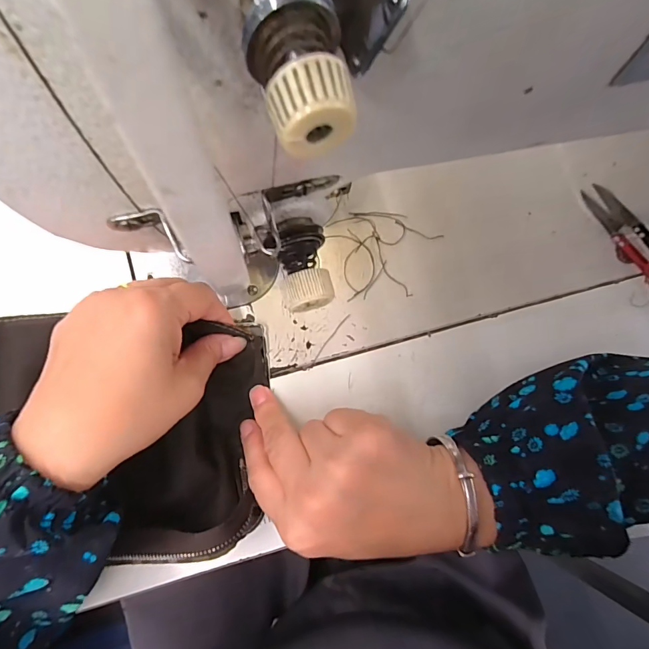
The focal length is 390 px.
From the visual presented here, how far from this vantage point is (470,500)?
7.72 inches

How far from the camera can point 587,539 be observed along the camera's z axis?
0.621ft

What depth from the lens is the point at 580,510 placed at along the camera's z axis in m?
0.188

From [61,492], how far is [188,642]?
0.850 feet

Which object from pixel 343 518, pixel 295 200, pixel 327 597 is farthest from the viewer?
pixel 327 597

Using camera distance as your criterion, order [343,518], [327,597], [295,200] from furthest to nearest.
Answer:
1. [327,597]
2. [343,518]
3. [295,200]

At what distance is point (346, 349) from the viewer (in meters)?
0.278

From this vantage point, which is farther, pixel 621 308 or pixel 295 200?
pixel 621 308

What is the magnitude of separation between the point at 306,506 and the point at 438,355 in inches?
5.95

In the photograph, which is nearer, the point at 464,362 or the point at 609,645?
the point at 464,362

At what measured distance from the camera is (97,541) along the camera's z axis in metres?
0.179

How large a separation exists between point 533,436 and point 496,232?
157 mm

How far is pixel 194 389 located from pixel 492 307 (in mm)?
215

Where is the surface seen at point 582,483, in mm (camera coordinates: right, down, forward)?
(123, 77, 189)

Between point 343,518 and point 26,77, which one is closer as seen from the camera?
point 26,77

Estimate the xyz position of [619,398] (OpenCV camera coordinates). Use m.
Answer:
(0.168, 0.044, 0.231)

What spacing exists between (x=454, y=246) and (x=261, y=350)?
16.1 cm

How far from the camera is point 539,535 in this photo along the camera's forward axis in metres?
0.200

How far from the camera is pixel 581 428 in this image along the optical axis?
19.5cm

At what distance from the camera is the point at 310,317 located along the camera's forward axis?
281 millimetres

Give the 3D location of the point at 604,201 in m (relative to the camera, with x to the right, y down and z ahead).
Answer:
(0.193, -0.084, 0.289)

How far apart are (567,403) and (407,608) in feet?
0.954

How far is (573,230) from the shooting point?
0.304 metres
